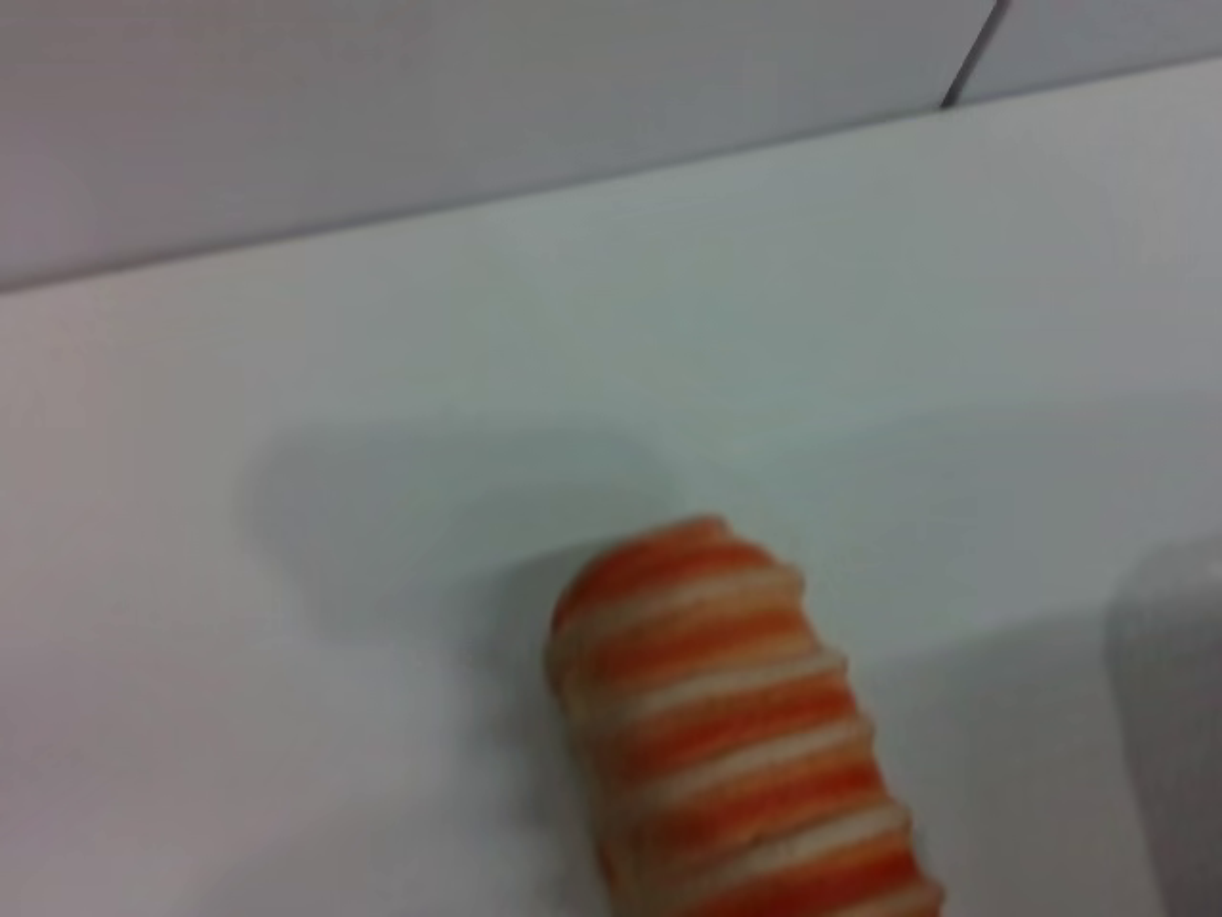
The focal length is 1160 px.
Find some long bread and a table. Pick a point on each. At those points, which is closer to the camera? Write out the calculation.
Long bread: at (736, 717), depth ~ 23.3 cm
Table: at (575, 325), depth ~ 32.0 cm
Depths: 23.3 < 32.0
Closer to the camera: long bread
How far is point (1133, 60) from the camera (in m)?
0.371
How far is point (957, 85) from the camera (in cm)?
35.7
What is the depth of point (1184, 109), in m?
0.371
